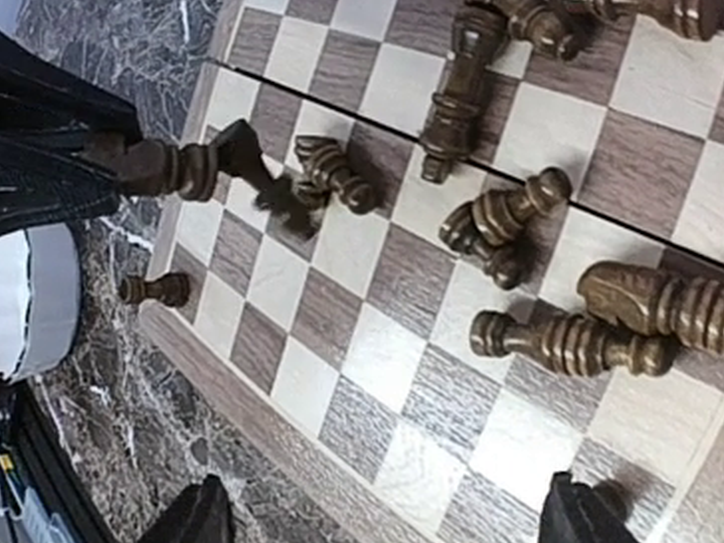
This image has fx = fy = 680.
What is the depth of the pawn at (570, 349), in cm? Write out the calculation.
Actual size ≈ 1.6 cm
Edge pixels: (569, 375), (572, 315)
Size in pixels = √((572 - 569)² + (375 - 315)²) = 60 px
Distance = focal length × actual size / size in pixels = 680 × 1.6 / 60 = 18.1 cm
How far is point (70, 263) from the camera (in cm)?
43.8
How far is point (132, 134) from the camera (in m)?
0.172
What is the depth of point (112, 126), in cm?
16.9
